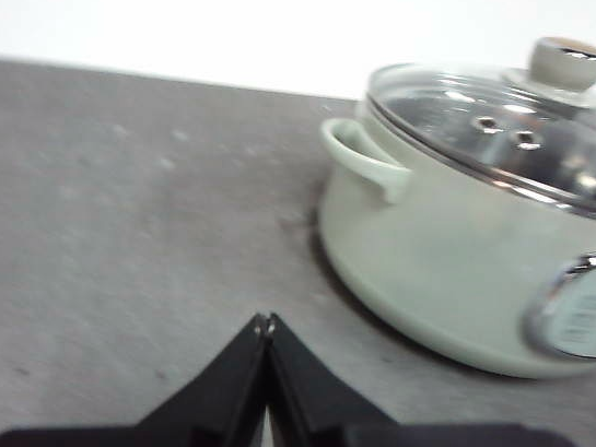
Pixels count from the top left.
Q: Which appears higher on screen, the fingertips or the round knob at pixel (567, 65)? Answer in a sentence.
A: In the frame, the round knob at pixel (567, 65) appears higher than the fingertips.
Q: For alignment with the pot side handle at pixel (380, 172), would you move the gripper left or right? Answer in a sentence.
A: I'm going with right.
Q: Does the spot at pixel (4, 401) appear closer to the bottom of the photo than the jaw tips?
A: Yes.
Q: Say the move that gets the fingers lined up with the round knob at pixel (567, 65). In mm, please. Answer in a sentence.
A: Correction is 185 millimetres to the right and 59 millimetres up.
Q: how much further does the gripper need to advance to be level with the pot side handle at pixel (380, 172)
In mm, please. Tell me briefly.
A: Still 182 millimetres.
